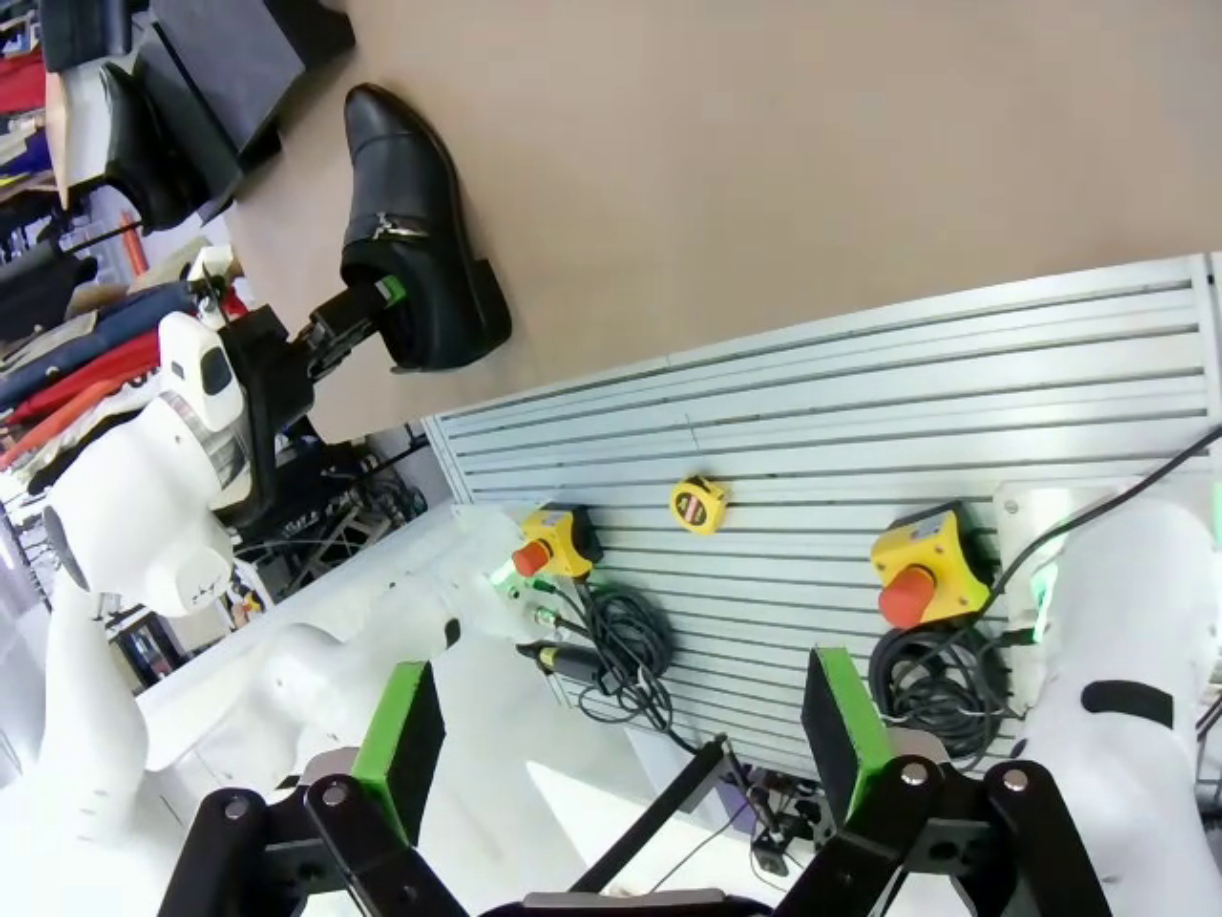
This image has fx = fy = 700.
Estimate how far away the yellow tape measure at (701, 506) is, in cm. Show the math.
Real size ≈ 6.0 cm
Endpoints: (672, 492), (722, 517)
Size in pixels = √((722 - 672)² + (517 - 492)²) = 56 px
Distance from the camera = focal length × real size / size in pixels = 700 × 6.0 / 56 = 75.0 cm
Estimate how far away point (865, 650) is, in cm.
66.8
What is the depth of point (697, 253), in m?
0.42
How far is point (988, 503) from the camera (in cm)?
50.2
